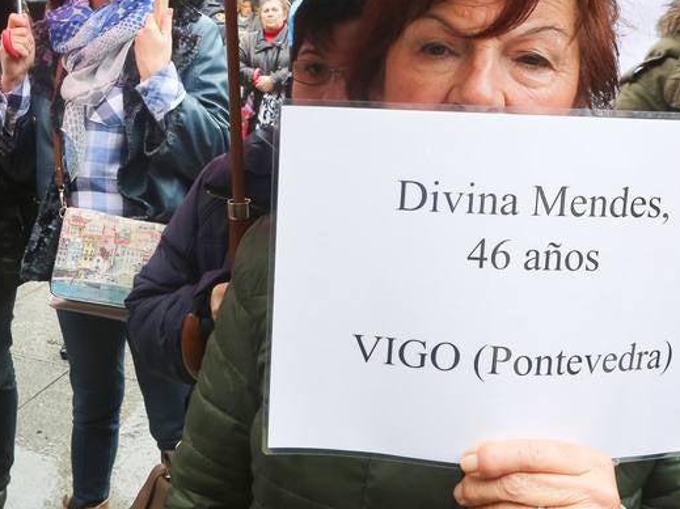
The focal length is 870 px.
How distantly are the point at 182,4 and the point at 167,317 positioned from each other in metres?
1.22

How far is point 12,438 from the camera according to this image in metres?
2.99

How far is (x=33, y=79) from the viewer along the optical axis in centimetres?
262

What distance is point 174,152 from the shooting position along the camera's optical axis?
93.8 inches

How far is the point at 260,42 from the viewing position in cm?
860

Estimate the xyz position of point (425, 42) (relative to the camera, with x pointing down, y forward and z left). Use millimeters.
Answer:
(-303, 1247, -115)

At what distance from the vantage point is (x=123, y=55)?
2405 millimetres

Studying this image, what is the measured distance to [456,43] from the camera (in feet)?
4.03

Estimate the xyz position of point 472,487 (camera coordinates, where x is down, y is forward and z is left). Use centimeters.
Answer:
(24, 95, -13)

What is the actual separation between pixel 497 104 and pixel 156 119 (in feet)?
4.44

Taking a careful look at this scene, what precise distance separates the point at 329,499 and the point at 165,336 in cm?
82

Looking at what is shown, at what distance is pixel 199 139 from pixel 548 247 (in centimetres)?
162

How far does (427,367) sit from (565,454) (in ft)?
0.54

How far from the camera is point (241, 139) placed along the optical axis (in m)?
1.72

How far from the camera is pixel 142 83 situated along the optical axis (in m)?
2.32

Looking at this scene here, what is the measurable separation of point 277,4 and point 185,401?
810cm

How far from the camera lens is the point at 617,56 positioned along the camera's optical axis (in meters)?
1.43

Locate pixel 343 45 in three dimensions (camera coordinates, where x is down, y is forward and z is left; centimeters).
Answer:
(-44, 182, 0)
